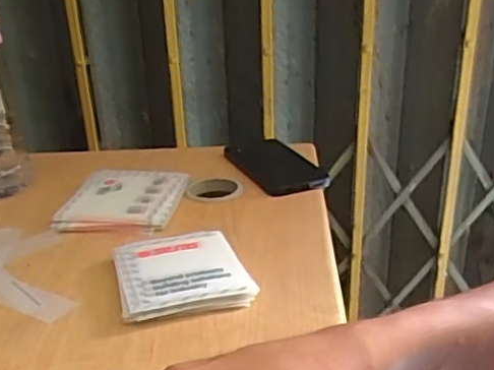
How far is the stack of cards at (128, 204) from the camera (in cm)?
66.2
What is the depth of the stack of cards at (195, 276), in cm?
52.2
